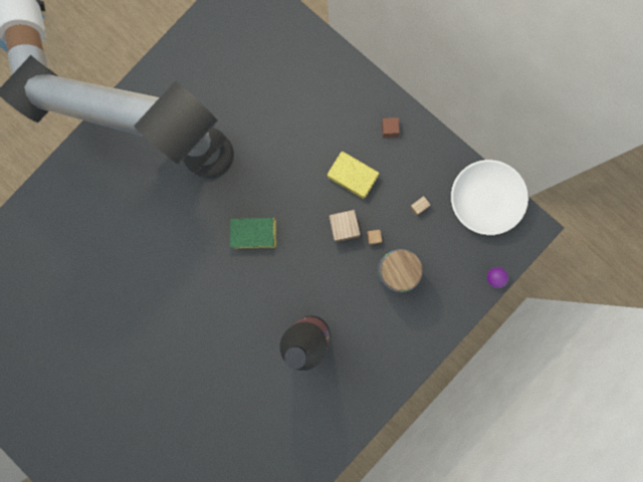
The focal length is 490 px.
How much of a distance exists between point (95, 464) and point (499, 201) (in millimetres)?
969

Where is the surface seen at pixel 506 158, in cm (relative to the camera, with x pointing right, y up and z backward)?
(58.0, 25.9, -153.2)

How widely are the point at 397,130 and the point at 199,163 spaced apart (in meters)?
0.392

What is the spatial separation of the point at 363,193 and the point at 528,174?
30.94 inches

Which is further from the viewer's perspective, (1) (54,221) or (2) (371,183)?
(1) (54,221)

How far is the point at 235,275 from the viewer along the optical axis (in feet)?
3.287

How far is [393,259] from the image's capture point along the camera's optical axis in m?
0.881

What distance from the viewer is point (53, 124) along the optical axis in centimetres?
185.8

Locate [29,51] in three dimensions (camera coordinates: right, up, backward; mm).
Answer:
(-499, 324, -838)

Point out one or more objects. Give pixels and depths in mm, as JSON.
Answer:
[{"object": "ball", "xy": [497, 277], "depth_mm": 935}, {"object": "jar", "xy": [399, 270], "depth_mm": 879}, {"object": "cube", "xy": [345, 226], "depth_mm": 948}, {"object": "sponge", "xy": [252, 233], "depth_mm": 972}]

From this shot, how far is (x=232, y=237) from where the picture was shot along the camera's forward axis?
97.4cm

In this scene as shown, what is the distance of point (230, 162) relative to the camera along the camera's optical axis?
1.005m

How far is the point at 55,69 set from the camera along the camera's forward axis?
6.152ft

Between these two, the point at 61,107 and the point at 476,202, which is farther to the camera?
the point at 476,202

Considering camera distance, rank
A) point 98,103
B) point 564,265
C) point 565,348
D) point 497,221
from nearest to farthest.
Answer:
point 98,103 → point 497,221 → point 565,348 → point 564,265

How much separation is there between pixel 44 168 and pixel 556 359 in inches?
49.10

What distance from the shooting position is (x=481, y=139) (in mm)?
1556

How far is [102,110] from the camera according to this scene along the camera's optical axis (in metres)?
0.715
